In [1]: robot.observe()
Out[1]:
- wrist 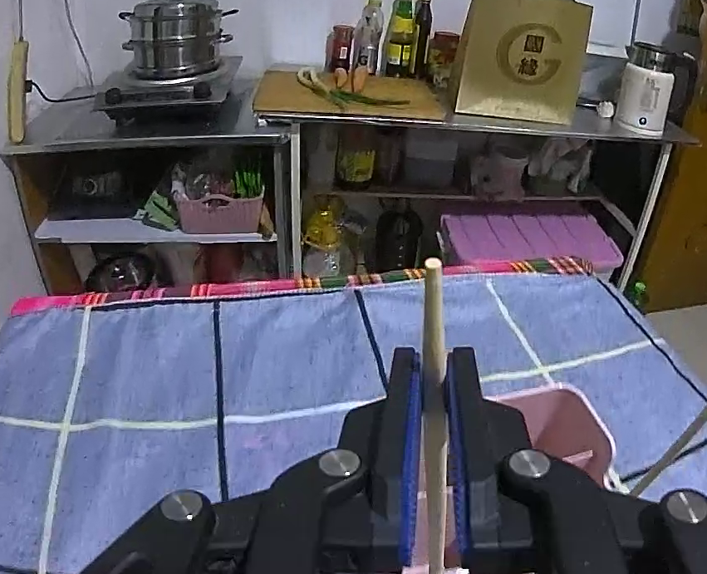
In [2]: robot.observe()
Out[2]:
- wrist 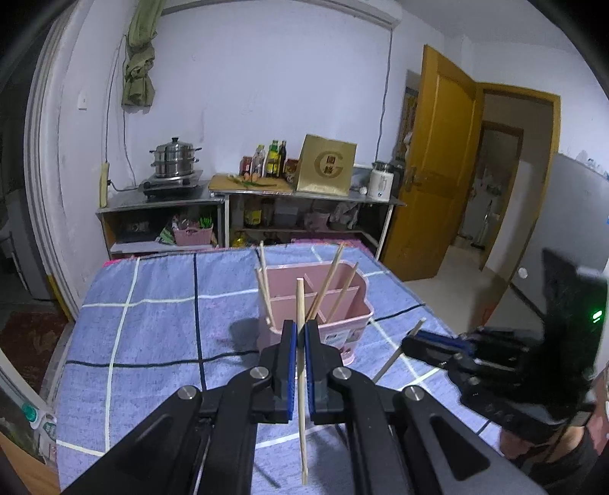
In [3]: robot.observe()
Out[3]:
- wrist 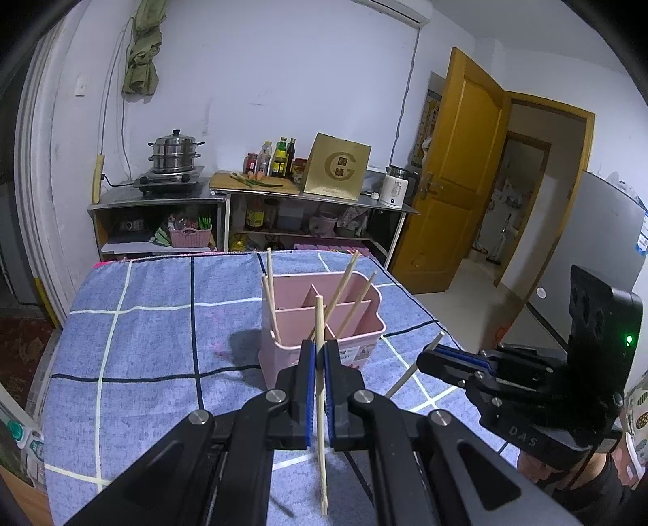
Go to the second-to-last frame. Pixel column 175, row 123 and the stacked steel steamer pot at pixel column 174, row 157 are 405 mm apart.
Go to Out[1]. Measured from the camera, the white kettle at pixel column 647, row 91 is 1080 mm away.
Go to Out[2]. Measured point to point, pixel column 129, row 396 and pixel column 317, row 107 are 1758 mm apart.
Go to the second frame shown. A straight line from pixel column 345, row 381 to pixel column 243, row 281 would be 461 mm long.
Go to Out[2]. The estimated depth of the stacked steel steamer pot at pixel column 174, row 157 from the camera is 1020 mm.
